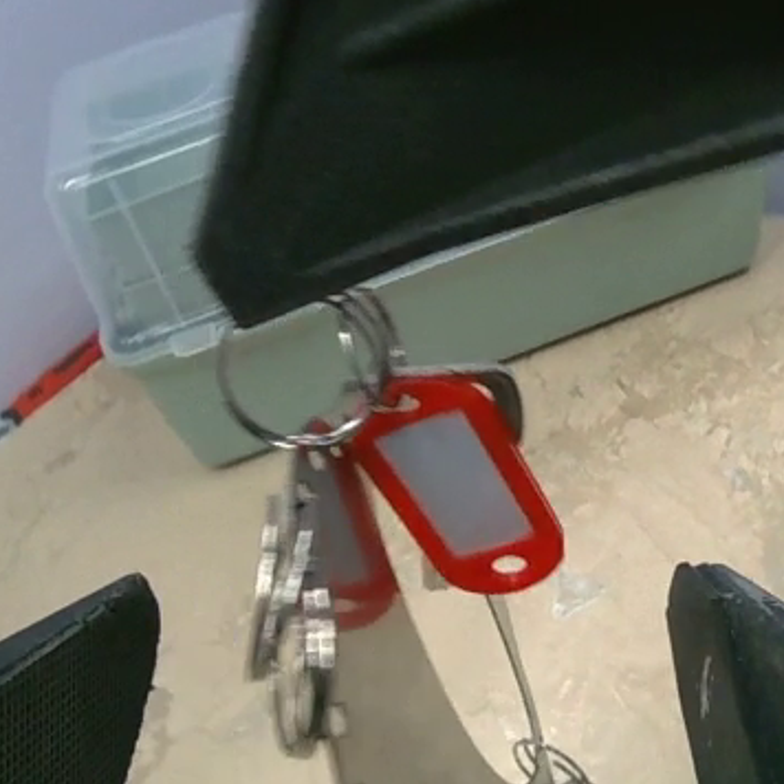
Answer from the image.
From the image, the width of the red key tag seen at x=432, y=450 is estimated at 2.0 cm.
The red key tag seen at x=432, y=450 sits 13.4 cm from the camera.
